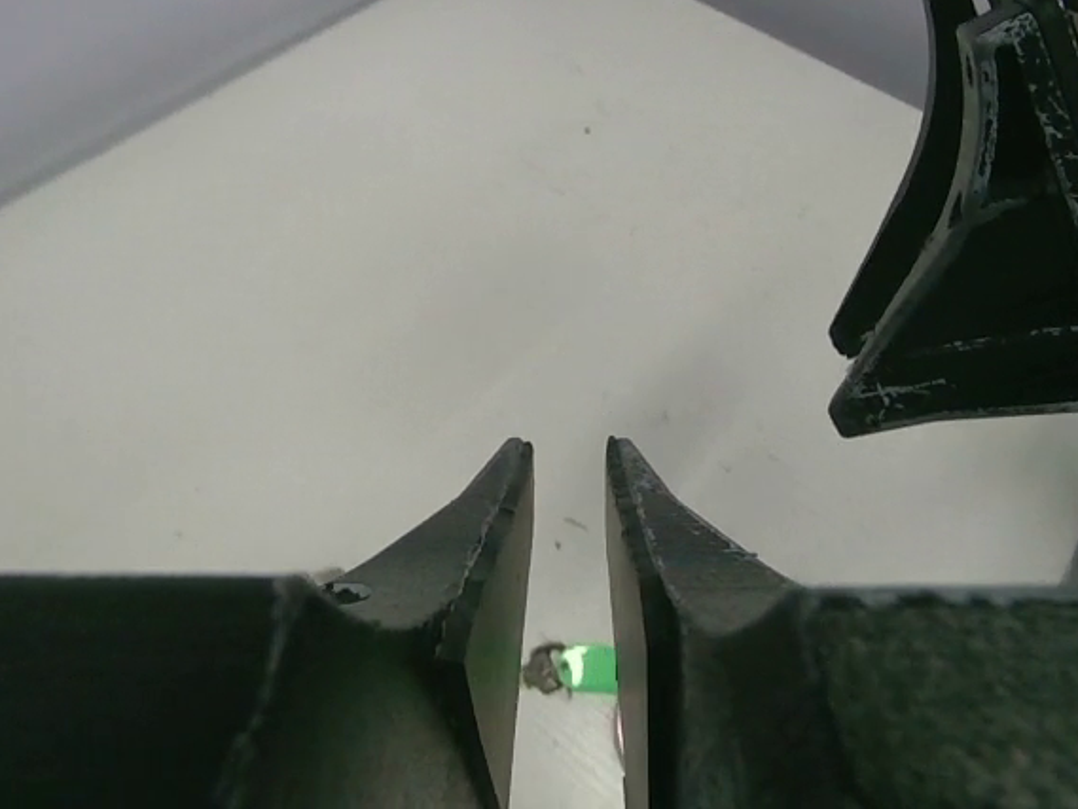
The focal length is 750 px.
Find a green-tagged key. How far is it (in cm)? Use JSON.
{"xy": [586, 665], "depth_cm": 38.1}
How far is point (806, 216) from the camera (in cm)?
56.9
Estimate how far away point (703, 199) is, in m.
0.572
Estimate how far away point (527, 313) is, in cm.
50.5
